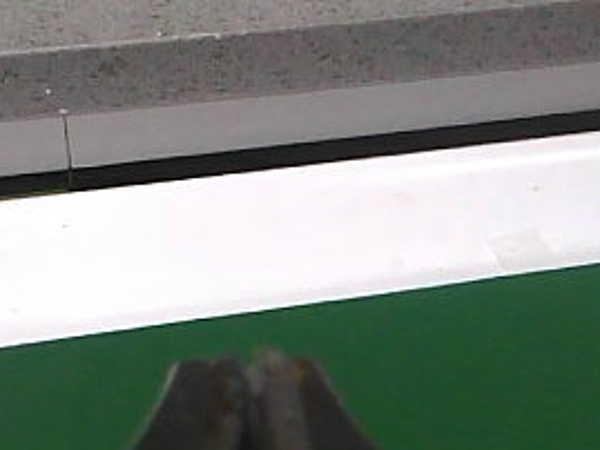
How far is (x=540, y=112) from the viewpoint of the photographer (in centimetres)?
64.2

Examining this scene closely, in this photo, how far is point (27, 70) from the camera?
0.527m

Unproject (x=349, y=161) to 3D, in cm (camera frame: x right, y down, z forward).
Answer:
(2.8, -3.6, 62.1)

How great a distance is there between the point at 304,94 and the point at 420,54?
0.065m

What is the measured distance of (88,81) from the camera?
53.9 centimetres

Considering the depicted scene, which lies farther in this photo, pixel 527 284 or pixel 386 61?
pixel 386 61

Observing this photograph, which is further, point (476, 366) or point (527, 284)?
point (527, 284)

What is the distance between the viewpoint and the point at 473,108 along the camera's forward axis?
627 mm

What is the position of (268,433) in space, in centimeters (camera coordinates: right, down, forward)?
(-0.3, 1.9, 10.2)

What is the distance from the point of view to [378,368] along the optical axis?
42.1 cm

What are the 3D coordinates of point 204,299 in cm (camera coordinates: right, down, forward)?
(-4.7, 3.7, 53.6)

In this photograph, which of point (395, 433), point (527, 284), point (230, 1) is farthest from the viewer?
point (230, 1)

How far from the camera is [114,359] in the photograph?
16.47 inches

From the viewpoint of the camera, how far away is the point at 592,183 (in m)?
0.614

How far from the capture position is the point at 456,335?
0.435m

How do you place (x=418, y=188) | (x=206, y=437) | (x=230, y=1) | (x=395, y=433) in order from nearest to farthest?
(x=206, y=437) → (x=395, y=433) → (x=230, y=1) → (x=418, y=188)

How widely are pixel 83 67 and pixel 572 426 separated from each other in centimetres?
28.5

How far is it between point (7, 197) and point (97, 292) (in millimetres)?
93

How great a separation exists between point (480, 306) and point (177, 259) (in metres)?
0.174

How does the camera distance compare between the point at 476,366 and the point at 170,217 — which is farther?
the point at 170,217

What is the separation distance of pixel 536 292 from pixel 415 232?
13.3cm

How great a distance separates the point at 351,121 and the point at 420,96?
0.041 metres

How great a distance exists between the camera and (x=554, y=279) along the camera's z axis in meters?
0.459
